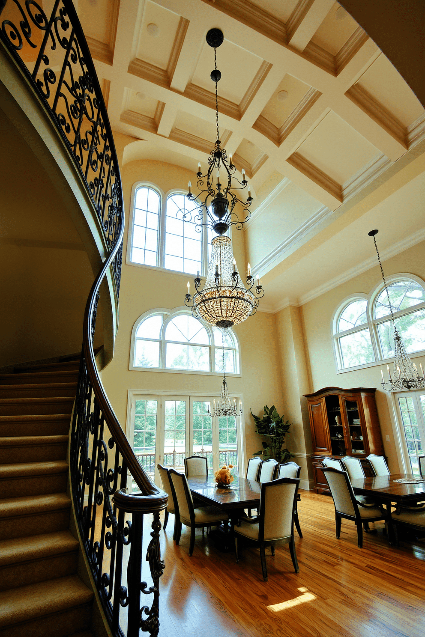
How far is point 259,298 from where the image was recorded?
9062 millimetres

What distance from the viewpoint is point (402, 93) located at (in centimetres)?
495

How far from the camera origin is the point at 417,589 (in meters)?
3.07

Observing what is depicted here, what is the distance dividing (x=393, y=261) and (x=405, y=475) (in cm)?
416

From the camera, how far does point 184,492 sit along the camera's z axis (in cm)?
425

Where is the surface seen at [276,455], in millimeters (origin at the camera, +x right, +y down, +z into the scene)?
(1565, 3344, 8227)

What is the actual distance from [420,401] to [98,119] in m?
6.73

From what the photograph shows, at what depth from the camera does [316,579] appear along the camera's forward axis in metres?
3.32

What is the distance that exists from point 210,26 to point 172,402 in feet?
22.1

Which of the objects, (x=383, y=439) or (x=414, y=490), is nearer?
(x=414, y=490)

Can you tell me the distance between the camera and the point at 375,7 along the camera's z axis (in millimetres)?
1553

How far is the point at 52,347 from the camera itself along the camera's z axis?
16.7 feet

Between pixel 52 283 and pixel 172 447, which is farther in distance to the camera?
pixel 172 447

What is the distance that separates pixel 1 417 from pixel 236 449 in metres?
6.38

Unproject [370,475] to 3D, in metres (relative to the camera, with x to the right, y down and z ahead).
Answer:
(2.85, 2.84, 6.08)

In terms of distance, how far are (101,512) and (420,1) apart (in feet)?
23.5

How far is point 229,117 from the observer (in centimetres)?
626

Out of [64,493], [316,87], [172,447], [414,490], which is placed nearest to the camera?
[64,493]

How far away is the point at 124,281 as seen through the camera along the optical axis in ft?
25.4

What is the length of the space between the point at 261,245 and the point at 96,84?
244 inches

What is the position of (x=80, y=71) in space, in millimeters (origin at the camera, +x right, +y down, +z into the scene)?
(-2555, -4799, 6531)

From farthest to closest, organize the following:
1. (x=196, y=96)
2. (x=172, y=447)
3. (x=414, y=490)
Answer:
(x=172, y=447) > (x=196, y=96) > (x=414, y=490)

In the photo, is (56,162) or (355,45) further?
(355,45)
